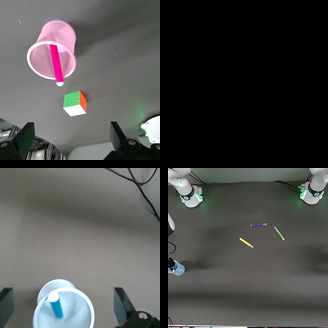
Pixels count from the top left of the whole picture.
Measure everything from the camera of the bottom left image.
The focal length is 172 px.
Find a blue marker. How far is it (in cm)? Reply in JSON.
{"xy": [56, 306], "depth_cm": 24.5}
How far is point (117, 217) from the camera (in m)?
0.396
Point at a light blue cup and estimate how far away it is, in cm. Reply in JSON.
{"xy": [79, 323], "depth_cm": 29.3}
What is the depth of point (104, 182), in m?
0.404
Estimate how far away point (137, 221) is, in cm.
40.3
